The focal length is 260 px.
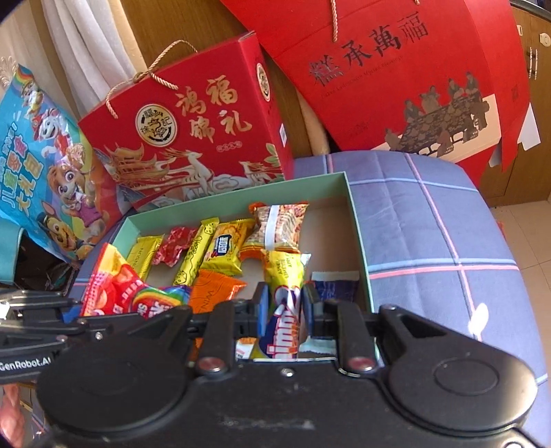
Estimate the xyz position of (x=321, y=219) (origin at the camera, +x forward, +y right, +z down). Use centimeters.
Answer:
(35.2, 5.0, -1.1)

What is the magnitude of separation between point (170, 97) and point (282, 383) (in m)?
0.351

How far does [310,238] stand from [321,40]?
0.300m

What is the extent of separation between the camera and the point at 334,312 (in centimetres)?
9.5

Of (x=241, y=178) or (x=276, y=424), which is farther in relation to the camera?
(x=241, y=178)

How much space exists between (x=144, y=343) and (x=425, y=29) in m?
0.488

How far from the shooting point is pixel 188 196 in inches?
16.79

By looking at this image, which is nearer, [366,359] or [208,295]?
[366,359]

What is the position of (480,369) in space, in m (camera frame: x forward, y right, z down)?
(0.042, 0.049, 0.036)

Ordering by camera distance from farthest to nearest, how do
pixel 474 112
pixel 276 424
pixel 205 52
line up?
pixel 474 112 → pixel 205 52 → pixel 276 424

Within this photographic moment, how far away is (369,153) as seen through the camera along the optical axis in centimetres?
44.5

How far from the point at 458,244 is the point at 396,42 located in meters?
0.321

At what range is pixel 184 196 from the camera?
427 millimetres

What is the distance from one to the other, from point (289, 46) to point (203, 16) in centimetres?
16.1

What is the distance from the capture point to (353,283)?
26.6 centimetres

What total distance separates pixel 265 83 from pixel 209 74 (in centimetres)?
9.4

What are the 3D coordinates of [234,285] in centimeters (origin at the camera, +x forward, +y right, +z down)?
(28.7, -5.9, 6.8)

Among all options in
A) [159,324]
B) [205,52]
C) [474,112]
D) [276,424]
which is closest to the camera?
[276,424]

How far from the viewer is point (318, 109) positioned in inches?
15.91

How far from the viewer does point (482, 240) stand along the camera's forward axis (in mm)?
286

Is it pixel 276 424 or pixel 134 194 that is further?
pixel 134 194

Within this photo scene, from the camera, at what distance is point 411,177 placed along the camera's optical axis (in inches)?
15.22

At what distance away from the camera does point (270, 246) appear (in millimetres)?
294
